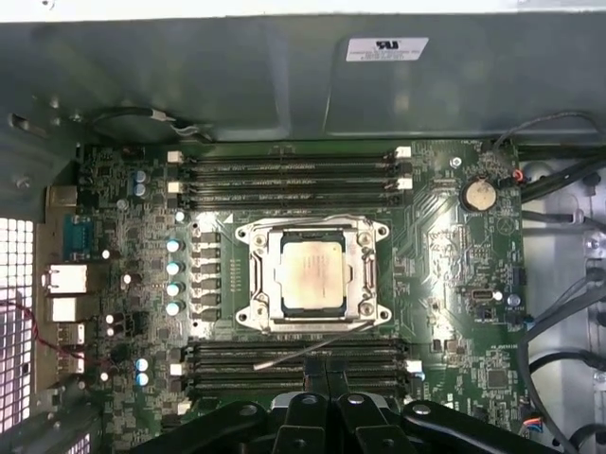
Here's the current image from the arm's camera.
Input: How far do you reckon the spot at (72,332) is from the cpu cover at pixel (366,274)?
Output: distance from the spot at (72,332) to the cpu cover at pixel (366,274) is roughly 19.1 cm
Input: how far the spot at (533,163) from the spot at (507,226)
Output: The real-world distance between the spot at (533,163) and the spot at (507,226) is approximately 5.8 cm.
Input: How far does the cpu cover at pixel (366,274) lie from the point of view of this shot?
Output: The z-distance from the camera to the cpu cover at pixel (366,274) is 24.6 cm.
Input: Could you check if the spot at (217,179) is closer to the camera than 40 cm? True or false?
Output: true
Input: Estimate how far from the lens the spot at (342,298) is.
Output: The range from the camera to the spot at (342,298) is 24.3 cm.
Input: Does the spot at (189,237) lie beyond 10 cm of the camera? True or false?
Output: true
